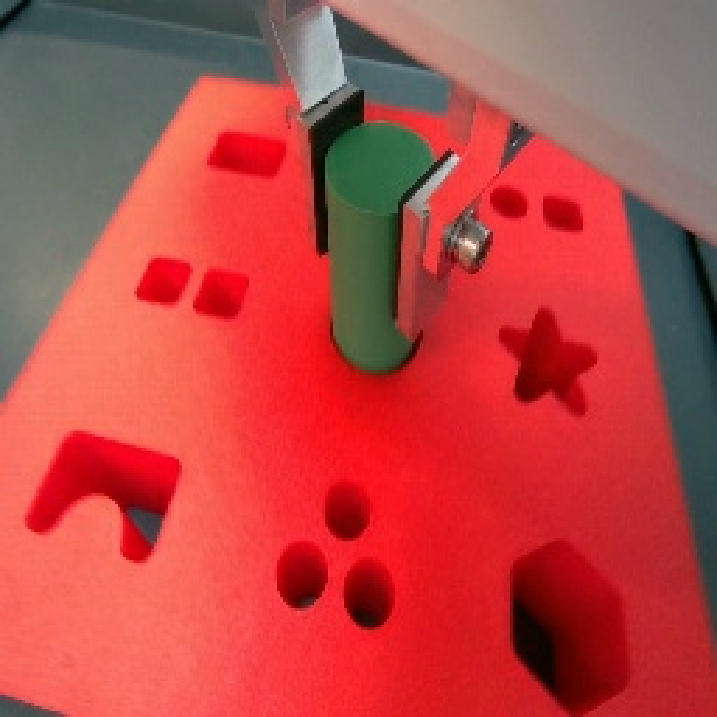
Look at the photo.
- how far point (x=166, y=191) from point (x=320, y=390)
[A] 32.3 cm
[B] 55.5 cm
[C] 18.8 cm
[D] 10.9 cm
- [D] 10.9 cm
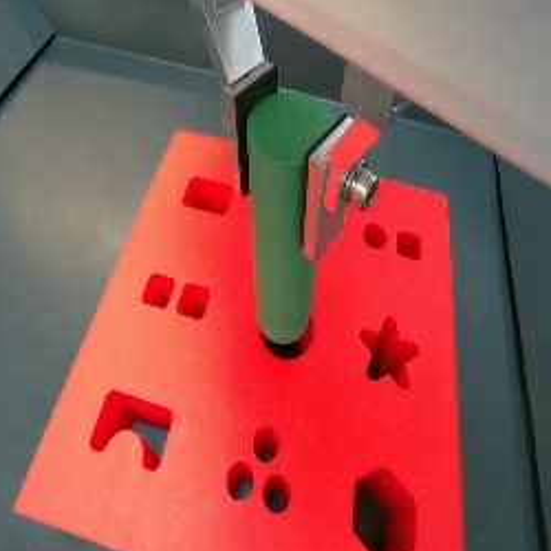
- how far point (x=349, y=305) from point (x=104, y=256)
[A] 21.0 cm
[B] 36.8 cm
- [A] 21.0 cm
